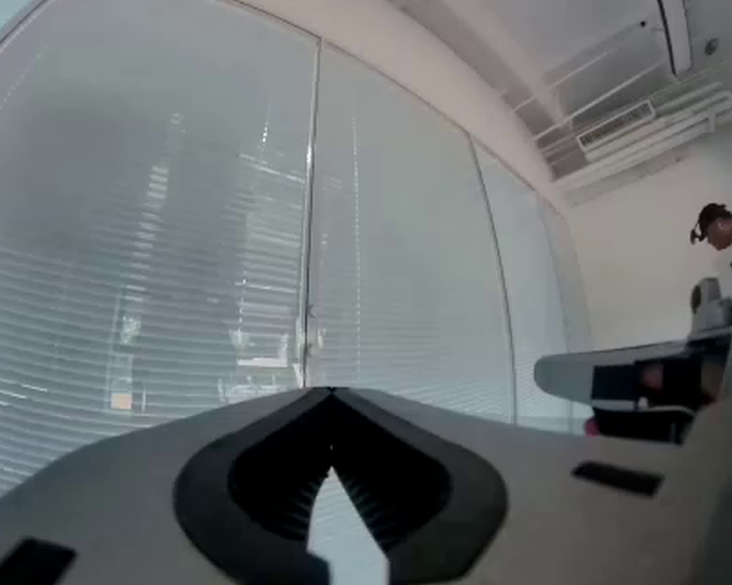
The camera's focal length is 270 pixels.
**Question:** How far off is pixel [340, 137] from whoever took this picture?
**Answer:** 95.8 centimeters, roughly.

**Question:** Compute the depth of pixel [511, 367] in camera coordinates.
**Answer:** I'd estimate 147.3 centimeters.

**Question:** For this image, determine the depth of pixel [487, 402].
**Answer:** Maybe 129.3 centimeters.

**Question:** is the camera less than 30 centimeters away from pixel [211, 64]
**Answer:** Nope.

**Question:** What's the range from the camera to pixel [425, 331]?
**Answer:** It's roughly 108.5 centimeters from the lens.

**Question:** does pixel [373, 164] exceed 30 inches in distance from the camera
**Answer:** Yep.

